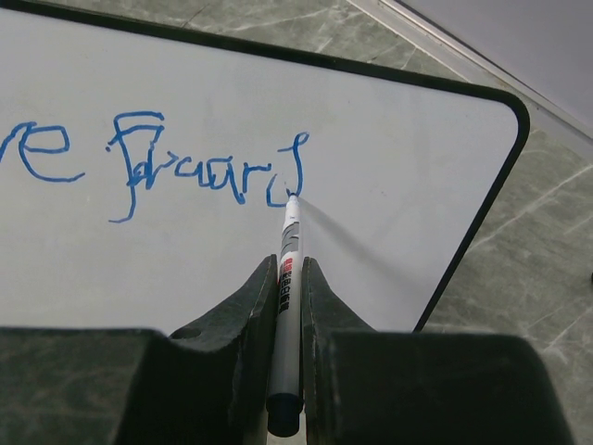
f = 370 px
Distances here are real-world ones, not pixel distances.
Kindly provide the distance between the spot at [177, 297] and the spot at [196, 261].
about 0.035 meters
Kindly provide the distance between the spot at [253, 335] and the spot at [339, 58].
about 0.155 meters
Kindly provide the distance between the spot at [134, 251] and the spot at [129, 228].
about 0.018 meters
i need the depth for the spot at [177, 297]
about 0.267 meters
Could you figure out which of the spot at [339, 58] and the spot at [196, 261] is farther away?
the spot at [196, 261]
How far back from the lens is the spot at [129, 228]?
about 0.239 meters
